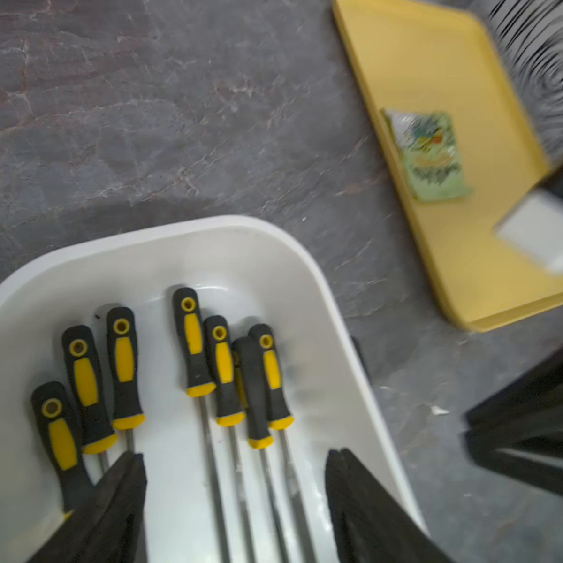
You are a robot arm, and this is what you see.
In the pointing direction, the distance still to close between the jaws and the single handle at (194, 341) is 9.1 centimetres.
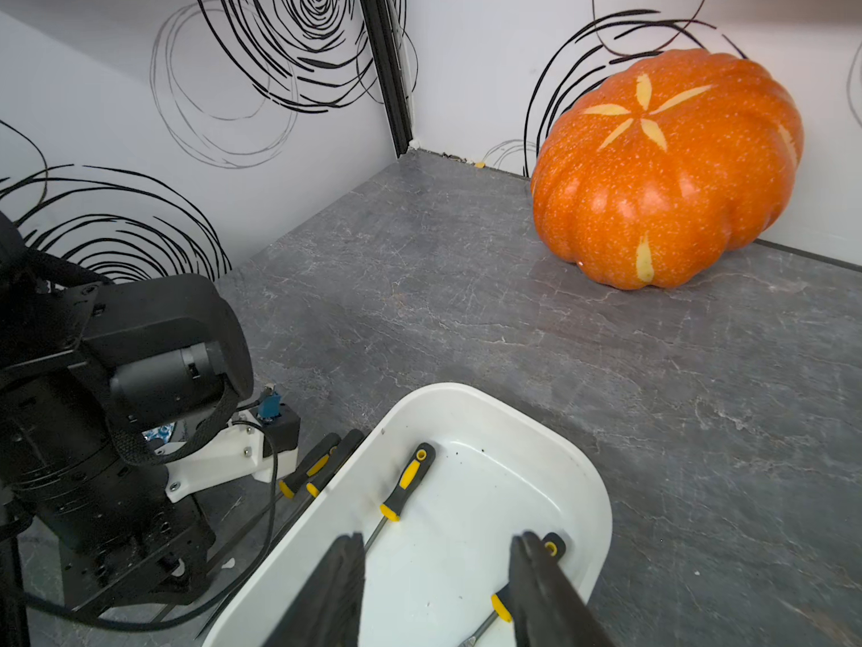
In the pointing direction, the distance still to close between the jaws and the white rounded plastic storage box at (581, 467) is 11.9 centimetres.
